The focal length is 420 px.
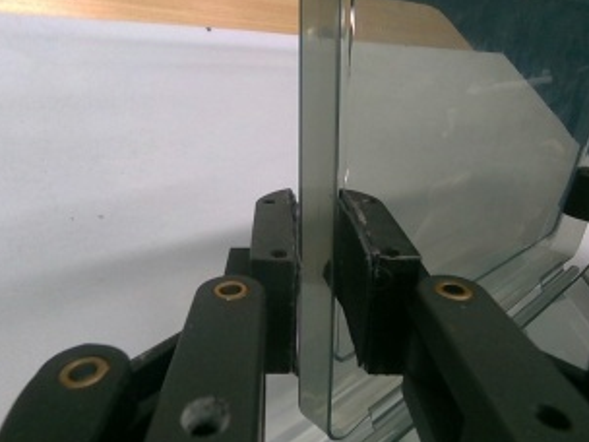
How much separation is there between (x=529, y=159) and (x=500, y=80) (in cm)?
5.1

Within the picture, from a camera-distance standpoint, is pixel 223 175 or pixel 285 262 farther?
pixel 223 175

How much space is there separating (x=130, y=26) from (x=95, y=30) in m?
0.019

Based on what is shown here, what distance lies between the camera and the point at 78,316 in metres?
0.128

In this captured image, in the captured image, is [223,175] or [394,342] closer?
[394,342]

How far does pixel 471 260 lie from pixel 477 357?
0.151 meters

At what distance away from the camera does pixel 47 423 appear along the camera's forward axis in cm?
4.9

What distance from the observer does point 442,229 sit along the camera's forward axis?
0.593 feet

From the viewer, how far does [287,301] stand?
0.265 ft

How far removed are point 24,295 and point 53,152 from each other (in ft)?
0.187

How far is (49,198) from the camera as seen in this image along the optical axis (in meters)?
0.142

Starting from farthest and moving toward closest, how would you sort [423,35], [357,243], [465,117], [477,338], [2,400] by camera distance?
1. [465,117]
2. [423,35]
3. [2,400]
4. [357,243]
5. [477,338]

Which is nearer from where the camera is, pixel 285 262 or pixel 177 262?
pixel 285 262

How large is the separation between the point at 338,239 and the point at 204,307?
0.037 m

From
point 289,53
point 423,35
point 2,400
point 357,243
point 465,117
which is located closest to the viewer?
point 357,243

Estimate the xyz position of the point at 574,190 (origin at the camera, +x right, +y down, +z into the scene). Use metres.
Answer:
(0.151, -0.016, 0.234)

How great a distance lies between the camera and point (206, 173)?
0.185m

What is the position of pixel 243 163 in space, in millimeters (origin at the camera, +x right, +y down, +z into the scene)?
(-25, -27, 199)

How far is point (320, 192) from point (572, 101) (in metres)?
0.195

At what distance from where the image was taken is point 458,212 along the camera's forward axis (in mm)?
186

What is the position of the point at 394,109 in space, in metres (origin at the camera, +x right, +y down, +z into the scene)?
(0.032, -0.036, 0.139)

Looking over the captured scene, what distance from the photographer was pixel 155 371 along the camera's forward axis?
0.067 metres

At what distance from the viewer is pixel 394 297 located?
0.079 m
